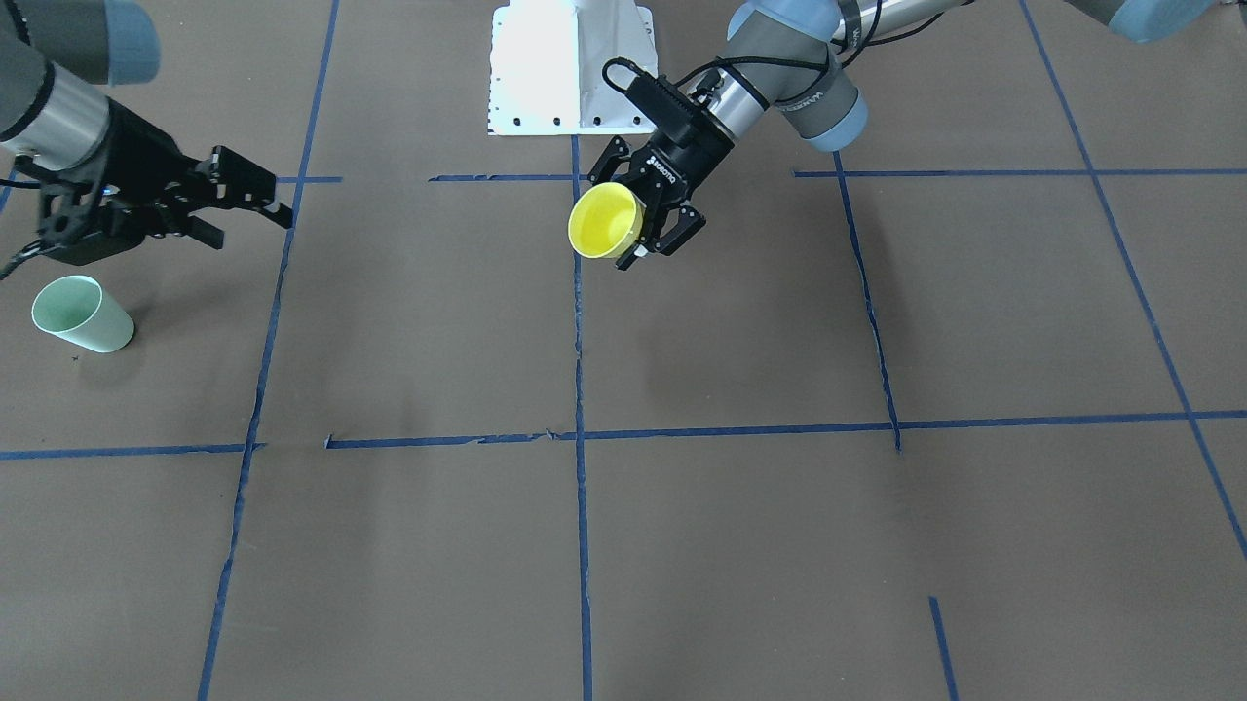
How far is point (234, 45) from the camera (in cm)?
107.2
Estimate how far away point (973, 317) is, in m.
0.93
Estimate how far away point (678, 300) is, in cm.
91.9
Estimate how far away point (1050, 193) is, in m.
1.02
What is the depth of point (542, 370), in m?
0.87
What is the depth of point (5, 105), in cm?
47.0
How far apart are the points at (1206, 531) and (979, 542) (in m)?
0.28
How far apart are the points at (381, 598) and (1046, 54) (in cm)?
132.4
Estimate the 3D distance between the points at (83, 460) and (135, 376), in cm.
11.2
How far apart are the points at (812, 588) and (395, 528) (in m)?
0.49
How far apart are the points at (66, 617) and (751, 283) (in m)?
0.89
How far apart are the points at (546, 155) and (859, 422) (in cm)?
59.0
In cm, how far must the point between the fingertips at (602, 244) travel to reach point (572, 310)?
17.8
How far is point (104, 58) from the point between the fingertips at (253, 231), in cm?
18.2
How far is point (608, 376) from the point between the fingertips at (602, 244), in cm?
19.3
